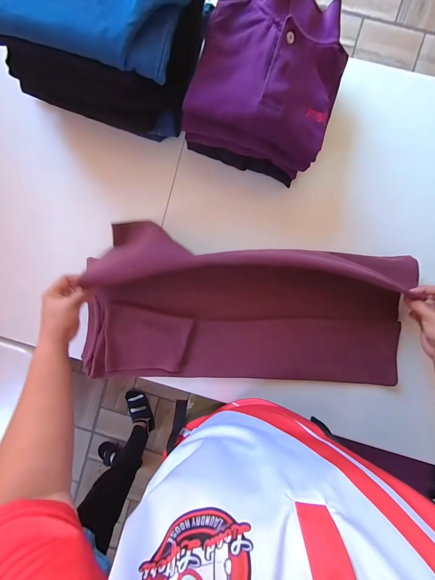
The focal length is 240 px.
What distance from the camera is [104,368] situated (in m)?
0.507

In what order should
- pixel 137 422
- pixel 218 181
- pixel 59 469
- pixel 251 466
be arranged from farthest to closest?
pixel 137 422 → pixel 218 181 → pixel 59 469 → pixel 251 466

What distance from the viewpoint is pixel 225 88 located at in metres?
0.346

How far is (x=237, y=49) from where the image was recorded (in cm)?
34.8

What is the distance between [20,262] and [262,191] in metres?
0.901

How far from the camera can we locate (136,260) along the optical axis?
471 mm

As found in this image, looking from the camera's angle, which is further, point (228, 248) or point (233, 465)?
point (228, 248)

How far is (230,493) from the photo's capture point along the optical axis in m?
0.207

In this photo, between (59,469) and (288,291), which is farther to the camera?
(288,291)

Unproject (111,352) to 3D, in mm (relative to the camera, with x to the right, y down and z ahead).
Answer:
(-228, 135, 509)

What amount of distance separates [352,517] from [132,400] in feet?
4.097

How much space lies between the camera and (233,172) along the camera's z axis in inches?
22.64

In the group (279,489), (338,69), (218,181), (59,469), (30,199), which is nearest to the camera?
(279,489)

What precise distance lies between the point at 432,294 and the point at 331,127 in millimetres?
357

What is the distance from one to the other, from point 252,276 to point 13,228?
0.949 meters

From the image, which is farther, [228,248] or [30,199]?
[30,199]

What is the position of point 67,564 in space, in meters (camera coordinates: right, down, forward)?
(-0.110, 0.201, 0.173)

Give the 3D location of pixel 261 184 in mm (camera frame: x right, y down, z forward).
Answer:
(106, -251, 567)

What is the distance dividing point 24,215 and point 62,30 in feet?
2.616

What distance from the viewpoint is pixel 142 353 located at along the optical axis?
51.4 centimetres

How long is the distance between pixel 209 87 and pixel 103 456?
5.152 feet

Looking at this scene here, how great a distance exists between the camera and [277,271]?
46.9 cm

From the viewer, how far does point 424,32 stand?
1.145 meters
